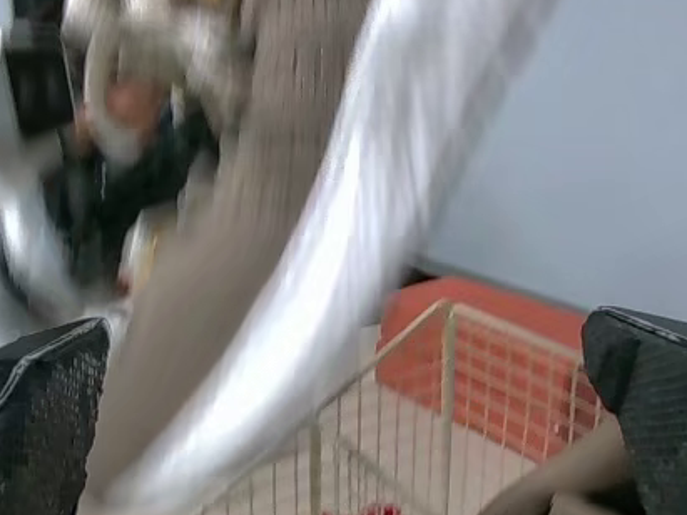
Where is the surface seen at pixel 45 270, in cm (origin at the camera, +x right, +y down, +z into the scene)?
(-11.1, 0.5, 23.4)

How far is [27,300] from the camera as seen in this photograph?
9.56 inches

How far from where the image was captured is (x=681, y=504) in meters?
0.082

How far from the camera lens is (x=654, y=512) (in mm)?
87

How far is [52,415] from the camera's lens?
0.249 feet

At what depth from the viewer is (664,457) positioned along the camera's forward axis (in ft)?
0.280

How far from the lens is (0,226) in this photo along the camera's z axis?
0.233 metres

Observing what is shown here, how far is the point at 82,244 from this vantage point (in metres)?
0.240

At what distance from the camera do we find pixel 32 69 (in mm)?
220

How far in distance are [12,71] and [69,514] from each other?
0.606 feet

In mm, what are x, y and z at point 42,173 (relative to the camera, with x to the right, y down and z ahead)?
(-110, -31, 230)

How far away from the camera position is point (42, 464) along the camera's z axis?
7.2 centimetres

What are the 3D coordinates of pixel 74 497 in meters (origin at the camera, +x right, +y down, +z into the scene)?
(-0.035, 0.031, 0.081)
